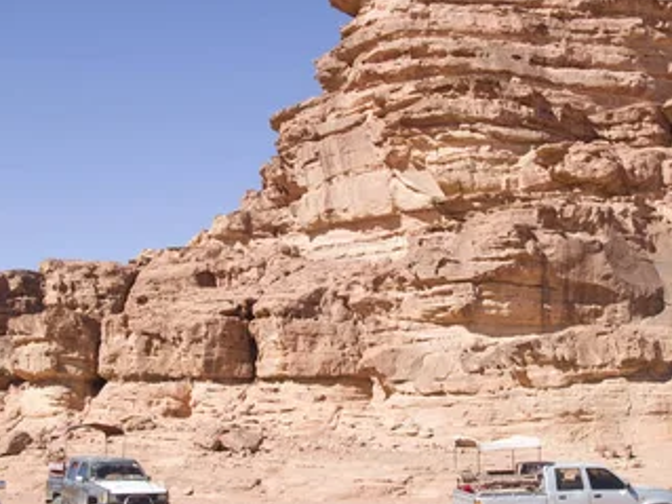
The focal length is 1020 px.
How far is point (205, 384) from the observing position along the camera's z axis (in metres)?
36.9

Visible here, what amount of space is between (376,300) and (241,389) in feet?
20.5

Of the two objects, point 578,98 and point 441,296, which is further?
point 578,98

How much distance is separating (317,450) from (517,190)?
1091cm

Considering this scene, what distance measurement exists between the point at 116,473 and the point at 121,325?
60.8ft

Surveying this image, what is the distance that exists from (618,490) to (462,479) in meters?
3.05

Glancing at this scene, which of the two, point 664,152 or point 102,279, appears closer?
point 664,152

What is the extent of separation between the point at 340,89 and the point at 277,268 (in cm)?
841

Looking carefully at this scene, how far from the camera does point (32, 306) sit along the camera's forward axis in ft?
156

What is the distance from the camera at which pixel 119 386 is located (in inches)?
1530

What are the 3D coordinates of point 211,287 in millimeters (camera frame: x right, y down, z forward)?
(-5004, 1441, 41027)

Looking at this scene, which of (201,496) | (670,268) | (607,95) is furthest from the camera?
(607,95)

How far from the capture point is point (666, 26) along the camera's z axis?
1591 inches

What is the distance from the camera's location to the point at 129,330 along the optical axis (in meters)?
39.0

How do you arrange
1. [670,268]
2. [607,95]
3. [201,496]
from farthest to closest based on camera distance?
[607,95], [670,268], [201,496]

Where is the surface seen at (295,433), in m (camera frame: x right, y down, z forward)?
(-1.30, 5.88, 33.18)

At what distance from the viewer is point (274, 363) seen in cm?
3513

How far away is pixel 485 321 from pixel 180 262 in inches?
662

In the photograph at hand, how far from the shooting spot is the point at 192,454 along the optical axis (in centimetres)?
3175

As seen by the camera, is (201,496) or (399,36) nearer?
(201,496)

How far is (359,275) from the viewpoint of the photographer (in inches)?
1406

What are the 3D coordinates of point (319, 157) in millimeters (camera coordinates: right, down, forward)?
(-666, -3709, 39942)

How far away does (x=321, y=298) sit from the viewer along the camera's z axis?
117 ft
